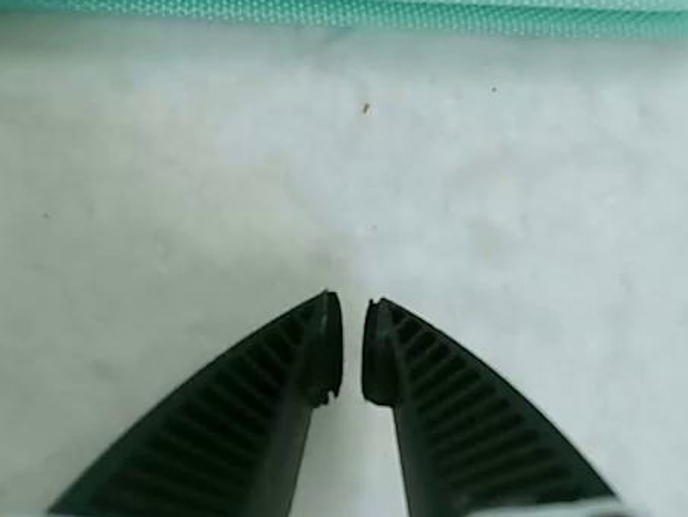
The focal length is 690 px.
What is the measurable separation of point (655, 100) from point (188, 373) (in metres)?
0.12

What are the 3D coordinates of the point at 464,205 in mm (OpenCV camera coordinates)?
(27, -12, 151)

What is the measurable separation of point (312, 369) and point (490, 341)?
0.156 ft

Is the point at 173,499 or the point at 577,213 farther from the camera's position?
the point at 577,213

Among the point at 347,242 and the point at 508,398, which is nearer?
the point at 508,398

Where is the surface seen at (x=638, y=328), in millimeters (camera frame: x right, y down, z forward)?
(64, 15, 147)

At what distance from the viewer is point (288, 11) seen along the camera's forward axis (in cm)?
15.8

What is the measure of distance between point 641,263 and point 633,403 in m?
0.03

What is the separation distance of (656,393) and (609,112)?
0.207 ft

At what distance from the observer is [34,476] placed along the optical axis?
0.15 metres

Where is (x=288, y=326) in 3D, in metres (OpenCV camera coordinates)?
(-0.010, 0.012, 0.123)

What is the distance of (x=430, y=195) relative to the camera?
0.15 metres

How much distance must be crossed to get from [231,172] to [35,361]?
0.189 ft

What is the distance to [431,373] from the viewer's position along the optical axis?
4.33 inches

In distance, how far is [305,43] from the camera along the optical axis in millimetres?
157

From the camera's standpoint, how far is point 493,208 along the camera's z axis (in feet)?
0.49

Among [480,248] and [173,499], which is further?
[480,248]

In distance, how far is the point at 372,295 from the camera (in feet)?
0.49

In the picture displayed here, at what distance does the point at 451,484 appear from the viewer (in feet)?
0.29

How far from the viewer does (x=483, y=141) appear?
153 millimetres

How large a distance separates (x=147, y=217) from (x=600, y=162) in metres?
0.10
